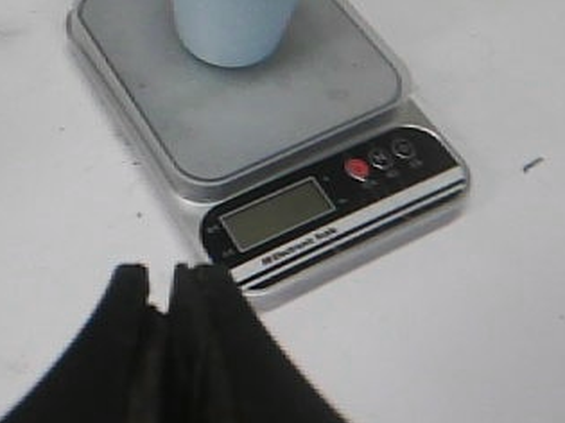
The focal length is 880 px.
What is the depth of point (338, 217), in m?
0.425
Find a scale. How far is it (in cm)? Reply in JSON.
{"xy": [296, 164], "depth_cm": 43.9}
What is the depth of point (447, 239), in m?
0.443
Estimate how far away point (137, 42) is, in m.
0.464
